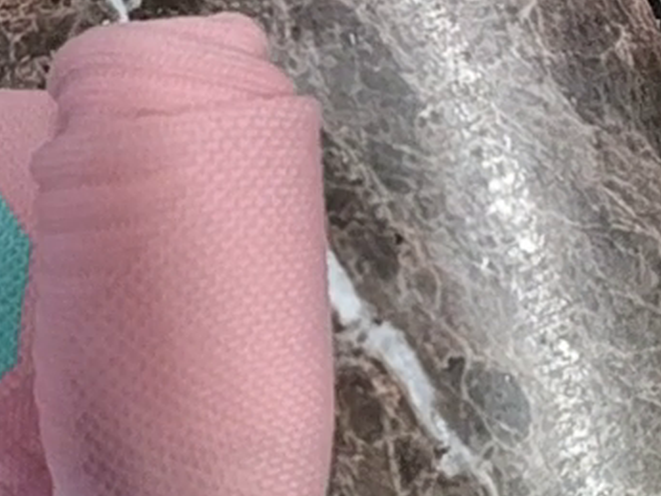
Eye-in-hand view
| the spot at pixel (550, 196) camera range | 11.3cm |
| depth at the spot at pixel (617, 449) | 11.4cm |
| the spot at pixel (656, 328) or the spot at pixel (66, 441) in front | The spot at pixel (66, 441) |
